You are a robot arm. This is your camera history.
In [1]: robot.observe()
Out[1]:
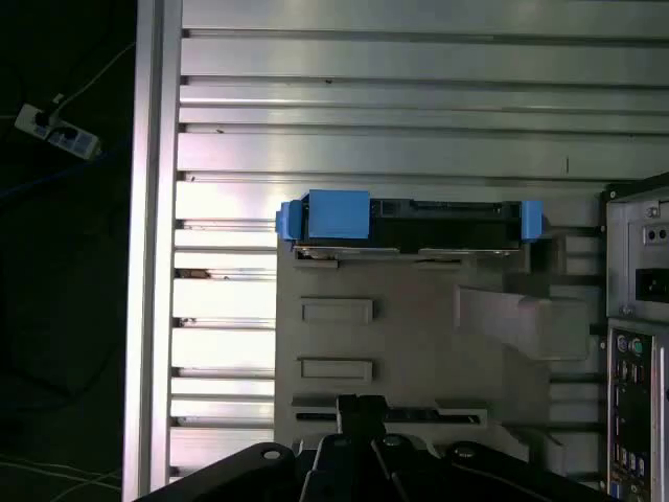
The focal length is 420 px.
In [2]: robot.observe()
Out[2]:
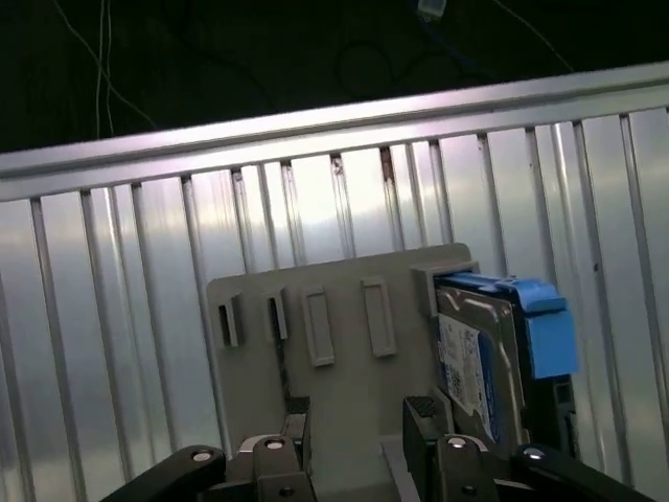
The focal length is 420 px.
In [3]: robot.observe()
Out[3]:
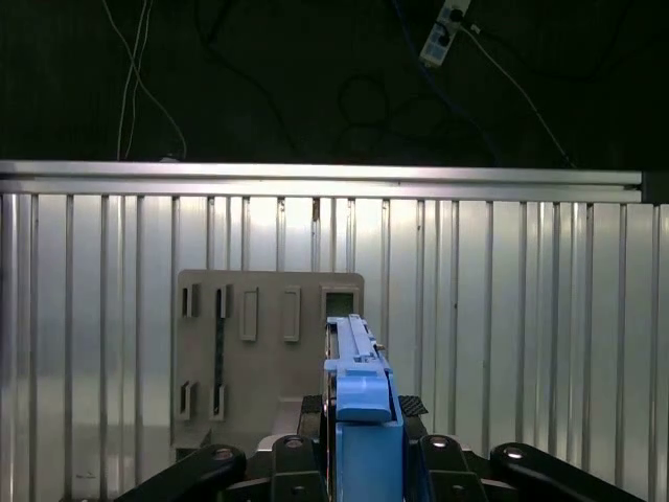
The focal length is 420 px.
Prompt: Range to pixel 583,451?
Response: 47.6 centimetres

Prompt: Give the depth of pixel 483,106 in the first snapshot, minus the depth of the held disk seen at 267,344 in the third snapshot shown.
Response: -12.2 centimetres

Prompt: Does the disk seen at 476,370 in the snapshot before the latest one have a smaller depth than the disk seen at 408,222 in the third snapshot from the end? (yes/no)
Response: No

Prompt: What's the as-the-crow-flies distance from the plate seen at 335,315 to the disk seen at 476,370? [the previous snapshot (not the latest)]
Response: 12.1 centimetres

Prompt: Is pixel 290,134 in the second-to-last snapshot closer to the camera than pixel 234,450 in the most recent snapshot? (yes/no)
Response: No

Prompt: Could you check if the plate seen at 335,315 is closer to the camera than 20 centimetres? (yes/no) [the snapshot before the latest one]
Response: No

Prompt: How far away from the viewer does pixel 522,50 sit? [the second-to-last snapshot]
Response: 116.0 centimetres

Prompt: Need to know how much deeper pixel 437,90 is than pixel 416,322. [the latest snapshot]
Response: 81.9 centimetres

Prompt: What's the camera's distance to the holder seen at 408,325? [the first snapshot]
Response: 32.5 centimetres

